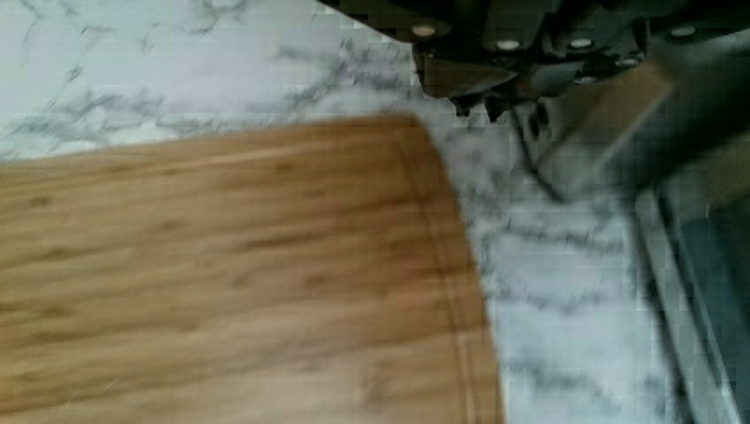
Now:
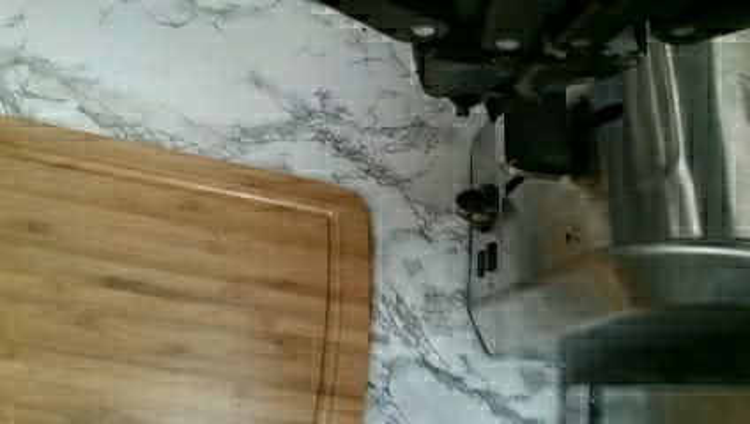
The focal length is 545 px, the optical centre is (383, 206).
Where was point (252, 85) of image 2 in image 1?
[288, 57]
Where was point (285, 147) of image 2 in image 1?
[335, 98]
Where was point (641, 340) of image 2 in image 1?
[685, 133]
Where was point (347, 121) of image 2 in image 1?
[375, 59]
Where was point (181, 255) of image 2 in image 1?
[291, 208]
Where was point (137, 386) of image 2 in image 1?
[300, 315]
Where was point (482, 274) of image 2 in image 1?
[536, 136]
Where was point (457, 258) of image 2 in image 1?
[508, 138]
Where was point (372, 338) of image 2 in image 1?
[463, 226]
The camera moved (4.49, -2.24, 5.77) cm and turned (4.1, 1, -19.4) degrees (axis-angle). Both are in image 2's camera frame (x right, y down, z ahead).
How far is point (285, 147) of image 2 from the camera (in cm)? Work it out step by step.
Same point in image 1: (335, 98)
Lens distortion: small
Without the rotation = (335, 98) rotated by (-4.1, -1, 19.4) degrees = (358, 126)
Disparity in x = 358 - 285 = 73 px
Pixels from centre = 358 - 383 = -25 px
Depth = (focal length × move right - pixels from centre × move ahead) / disparity = (545 × 4.49 - (-25) × 5.77) / 73 = (2447.05 - (-144.25)) / 73 = 2591.3 / 73 = 35.5 cm
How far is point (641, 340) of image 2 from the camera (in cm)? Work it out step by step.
Same point in image 1: (685, 133)
Lens distortion: small
Without the rotation = (685, 133) rotated by (-4.1, -1, 19.4) degrees = (673, 274)
Disparity in y = 274 - 340 = -66 px
Pixels from centre = 274 - 206 = 68 px
Depth = (focal length × move down - pixels from centre × move ahead) / disparity = (545 × (-2.24) - 68 × 5.77) / (-66) = (-1220.8 - 392.36) / (-66) = -1613.16 / (-66) = 24.4 cm
